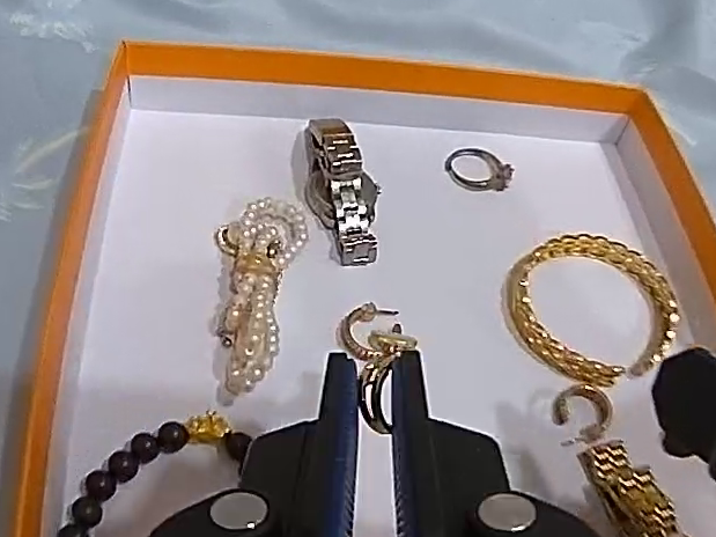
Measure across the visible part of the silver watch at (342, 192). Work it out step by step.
Real size ~ 4.9 cm
Edge pixels: (342, 122), (342, 264)
Apparent size = 264 - 122 = 142 px
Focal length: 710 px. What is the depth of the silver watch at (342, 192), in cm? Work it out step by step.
Depth = focal length * real size / apparent size = 710 * 4.9 / 142 = 24.5 cm
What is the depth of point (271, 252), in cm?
21.4
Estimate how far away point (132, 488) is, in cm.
16.3
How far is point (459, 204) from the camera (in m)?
0.252
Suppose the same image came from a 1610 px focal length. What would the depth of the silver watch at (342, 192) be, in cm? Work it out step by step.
Depth = focal length * real size / apparent size = 1610 * 4.9 / 142 = 55.6 cm
